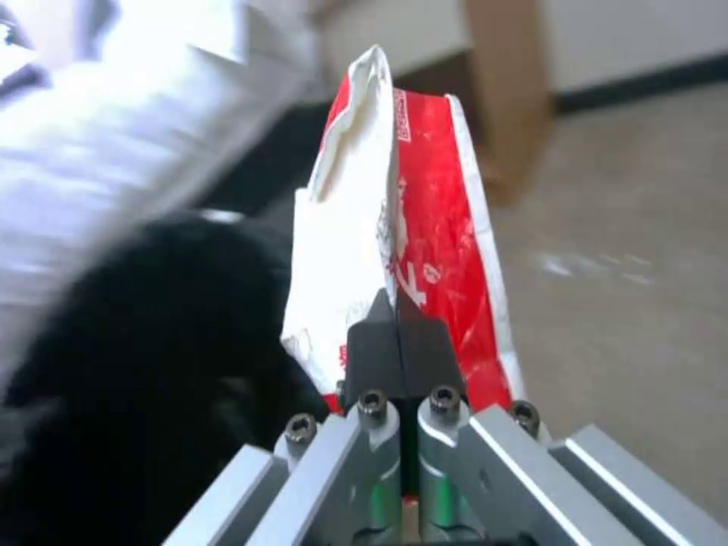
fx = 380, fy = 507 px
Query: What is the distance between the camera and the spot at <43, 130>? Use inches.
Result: ~23.5 inches
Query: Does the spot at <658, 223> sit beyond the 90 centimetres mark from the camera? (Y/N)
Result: N
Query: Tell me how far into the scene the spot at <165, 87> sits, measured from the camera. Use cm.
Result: ~69.7 centimetres
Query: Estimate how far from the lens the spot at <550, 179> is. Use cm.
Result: ~81.8 centimetres
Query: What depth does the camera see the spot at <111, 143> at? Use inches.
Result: ~25.3 inches
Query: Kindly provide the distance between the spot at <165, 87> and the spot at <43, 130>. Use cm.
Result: ~19.7 centimetres
